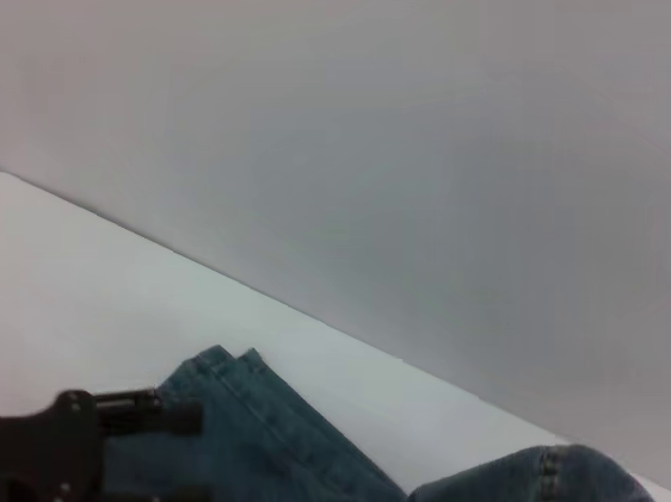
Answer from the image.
is the spot at pixel (508, 340) closer than 10 inches to the camera
Return JSON.
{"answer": false}

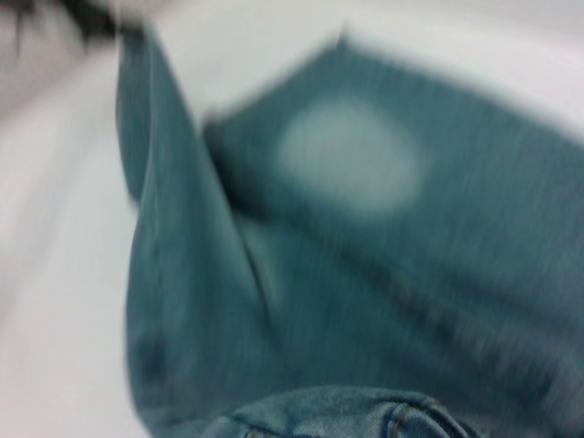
is the spot at pixel (18, 420) closer than 7.5 inches to the camera
Return JSON.
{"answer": false}

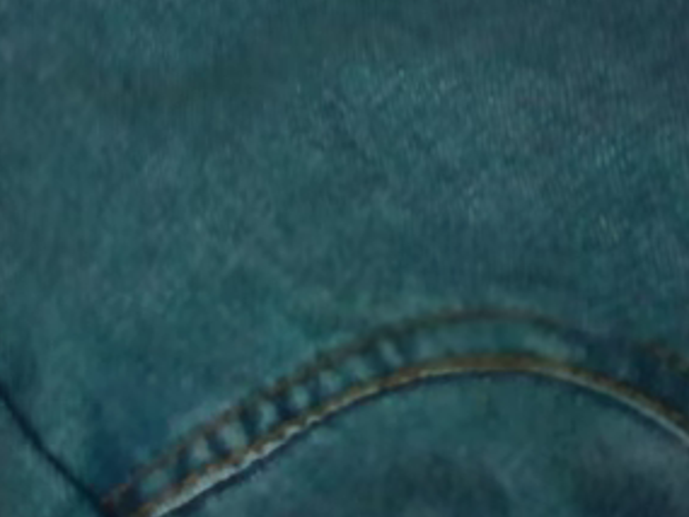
is the spot at pixel (368, 428) closer than 5.4 inches to the camera
Return JSON.
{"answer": false}

